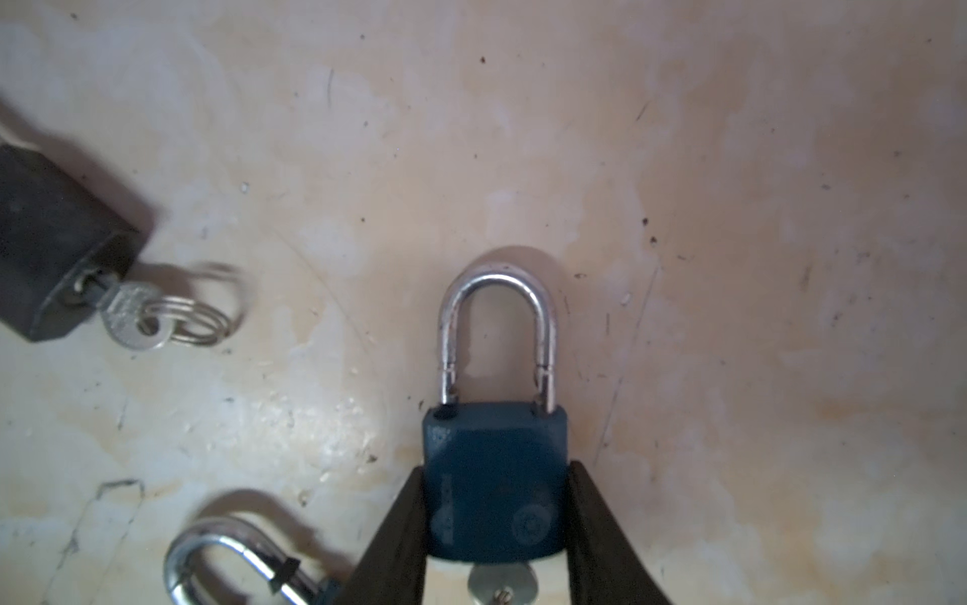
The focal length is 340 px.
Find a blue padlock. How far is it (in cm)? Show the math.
Position in the image: (495, 448)
Endpoints: (427, 414), (565, 412)
Size in the image = sqrt((565 - 427)^2 + (414 - 412)^2) = 138 px
Physical size ≈ 3.6 cm
Depth = focal length * physical size / size in the image = 340 * 3.6 / 138 = 8.9 cm
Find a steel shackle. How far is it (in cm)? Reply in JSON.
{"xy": [485, 274], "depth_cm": 8.9}
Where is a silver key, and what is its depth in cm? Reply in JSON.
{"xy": [122, 303], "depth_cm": 8.3}
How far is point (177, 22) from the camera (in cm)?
8.2
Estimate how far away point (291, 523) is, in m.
0.098
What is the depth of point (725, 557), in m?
0.108
